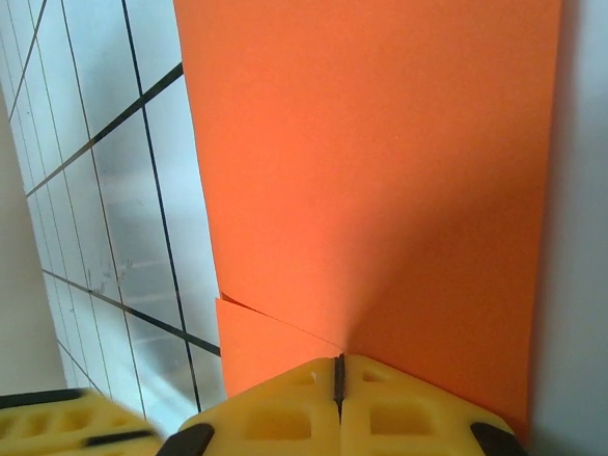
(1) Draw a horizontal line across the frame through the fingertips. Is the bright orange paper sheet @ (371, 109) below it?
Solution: No.
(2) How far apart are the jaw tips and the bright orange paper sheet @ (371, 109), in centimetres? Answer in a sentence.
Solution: The gap between the jaw tips and the bright orange paper sheet @ (371, 109) is about 5.9 centimetres.
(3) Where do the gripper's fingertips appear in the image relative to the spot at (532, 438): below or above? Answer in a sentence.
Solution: In the image, the gripper's fingertips are above the spot at (532, 438).
